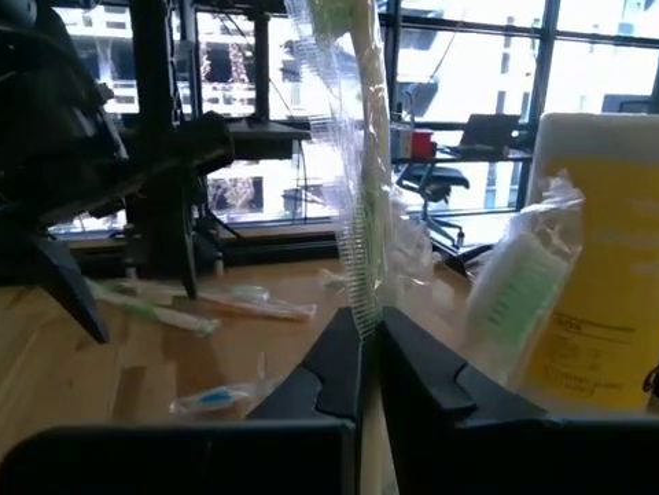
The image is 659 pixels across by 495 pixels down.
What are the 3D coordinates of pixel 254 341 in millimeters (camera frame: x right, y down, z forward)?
(-69, 87, 412)

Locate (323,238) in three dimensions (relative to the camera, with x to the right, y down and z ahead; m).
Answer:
(-0.009, -0.013, 0.669)

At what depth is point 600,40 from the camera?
3.909 meters

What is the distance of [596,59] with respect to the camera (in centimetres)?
394.8

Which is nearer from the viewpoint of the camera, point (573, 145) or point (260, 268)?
point (573, 145)

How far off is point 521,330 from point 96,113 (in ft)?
0.810

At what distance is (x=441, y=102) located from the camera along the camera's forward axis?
3.644 m

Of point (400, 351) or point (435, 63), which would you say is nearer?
point (400, 351)

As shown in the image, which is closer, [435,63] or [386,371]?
[386,371]

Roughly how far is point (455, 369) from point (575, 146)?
257 millimetres

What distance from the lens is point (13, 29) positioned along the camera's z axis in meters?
0.227

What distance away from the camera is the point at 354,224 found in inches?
3.75

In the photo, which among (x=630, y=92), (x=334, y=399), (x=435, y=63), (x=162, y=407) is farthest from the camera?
(x=630, y=92)

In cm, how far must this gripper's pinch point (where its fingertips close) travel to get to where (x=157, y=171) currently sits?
19.8

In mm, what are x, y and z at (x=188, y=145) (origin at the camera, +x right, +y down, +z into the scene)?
(-83, -60, 263)

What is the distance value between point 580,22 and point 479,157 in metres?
2.440

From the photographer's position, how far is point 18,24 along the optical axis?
23.1 centimetres

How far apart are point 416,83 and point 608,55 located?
1921 millimetres

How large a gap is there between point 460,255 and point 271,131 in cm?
60.1

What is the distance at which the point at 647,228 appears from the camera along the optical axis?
266mm

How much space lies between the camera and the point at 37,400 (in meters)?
0.324

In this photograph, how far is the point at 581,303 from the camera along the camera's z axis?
0.291 meters

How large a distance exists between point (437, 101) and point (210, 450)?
3.897m

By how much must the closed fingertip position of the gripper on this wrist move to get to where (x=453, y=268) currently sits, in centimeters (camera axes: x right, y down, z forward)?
(15.6, 1.0, 48.7)

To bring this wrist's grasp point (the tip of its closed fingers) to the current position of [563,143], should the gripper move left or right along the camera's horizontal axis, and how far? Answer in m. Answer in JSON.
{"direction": "right", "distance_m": 0.138}

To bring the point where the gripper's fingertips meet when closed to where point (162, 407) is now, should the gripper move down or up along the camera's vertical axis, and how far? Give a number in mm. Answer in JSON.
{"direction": "down", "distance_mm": 97}

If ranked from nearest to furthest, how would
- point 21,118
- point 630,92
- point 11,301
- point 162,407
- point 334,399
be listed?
1. point 334,399
2. point 21,118
3. point 162,407
4. point 11,301
5. point 630,92
